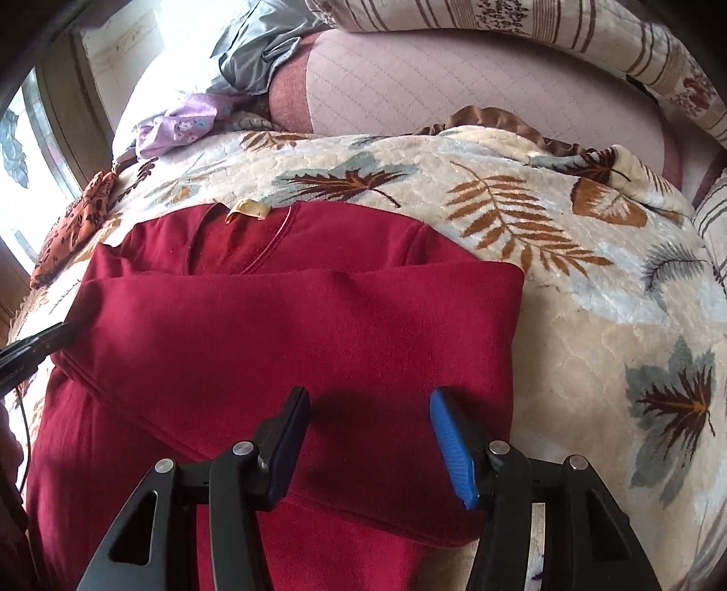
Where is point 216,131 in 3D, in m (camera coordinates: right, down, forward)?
(-0.267, -0.345, 0.365)

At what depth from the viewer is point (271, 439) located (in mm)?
80

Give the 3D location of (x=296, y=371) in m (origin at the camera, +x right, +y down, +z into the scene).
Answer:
(-0.033, 0.023, 0.131)

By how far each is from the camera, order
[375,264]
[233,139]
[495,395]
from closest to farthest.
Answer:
1. [495,395]
2. [375,264]
3. [233,139]

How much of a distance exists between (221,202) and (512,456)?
333mm

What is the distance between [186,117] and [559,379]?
1.945 feet

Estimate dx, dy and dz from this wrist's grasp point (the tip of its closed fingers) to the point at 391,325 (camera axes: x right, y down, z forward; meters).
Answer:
(0.012, -0.035, 0.007)

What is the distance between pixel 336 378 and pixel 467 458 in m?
0.07

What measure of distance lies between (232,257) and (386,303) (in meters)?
0.14

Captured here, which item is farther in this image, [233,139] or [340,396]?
[233,139]

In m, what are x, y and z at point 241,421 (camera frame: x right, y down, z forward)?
(-0.059, 0.047, 0.119)

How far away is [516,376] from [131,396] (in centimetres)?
22.8

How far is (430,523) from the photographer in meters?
0.09

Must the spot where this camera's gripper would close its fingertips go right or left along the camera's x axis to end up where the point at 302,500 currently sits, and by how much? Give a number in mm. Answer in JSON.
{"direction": "left", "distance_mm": 26}

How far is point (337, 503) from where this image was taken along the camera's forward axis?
3.72 inches

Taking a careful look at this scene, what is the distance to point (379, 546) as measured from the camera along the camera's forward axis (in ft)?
0.31

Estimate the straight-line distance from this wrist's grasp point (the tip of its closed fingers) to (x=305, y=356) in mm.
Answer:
37

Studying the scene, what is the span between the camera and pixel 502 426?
0.342ft

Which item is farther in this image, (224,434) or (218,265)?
(218,265)

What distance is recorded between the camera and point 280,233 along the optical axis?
204mm

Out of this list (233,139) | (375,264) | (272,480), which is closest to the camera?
(272,480)

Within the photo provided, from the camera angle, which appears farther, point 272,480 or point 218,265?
point 218,265

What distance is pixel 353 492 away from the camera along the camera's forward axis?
0.10 meters

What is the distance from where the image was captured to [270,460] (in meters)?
0.07

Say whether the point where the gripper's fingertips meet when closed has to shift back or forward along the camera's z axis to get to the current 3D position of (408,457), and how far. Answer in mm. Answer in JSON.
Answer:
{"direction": "back", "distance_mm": 25}

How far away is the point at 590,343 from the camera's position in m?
0.14

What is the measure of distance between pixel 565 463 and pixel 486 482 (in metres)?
0.03
